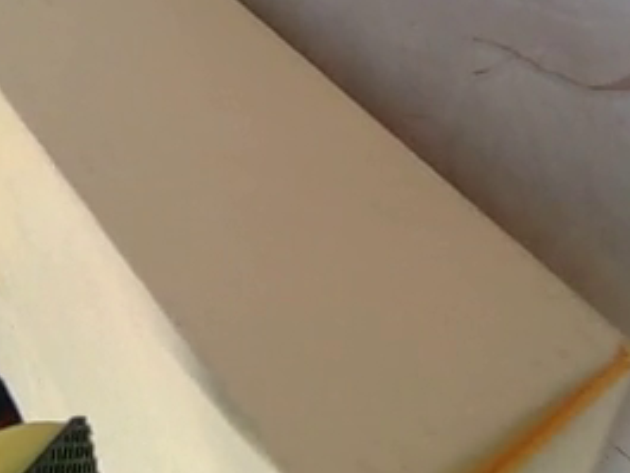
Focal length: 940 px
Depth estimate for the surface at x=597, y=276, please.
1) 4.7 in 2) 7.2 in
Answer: 1
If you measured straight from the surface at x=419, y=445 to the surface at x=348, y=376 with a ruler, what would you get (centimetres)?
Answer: 1.0 cm
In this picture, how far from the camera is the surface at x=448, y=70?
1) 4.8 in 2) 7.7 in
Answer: 1
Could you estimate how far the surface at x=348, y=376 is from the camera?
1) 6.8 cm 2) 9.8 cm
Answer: 2
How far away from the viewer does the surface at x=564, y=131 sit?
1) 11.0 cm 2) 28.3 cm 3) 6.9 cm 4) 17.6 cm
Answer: 1
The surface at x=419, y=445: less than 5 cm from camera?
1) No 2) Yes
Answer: 1
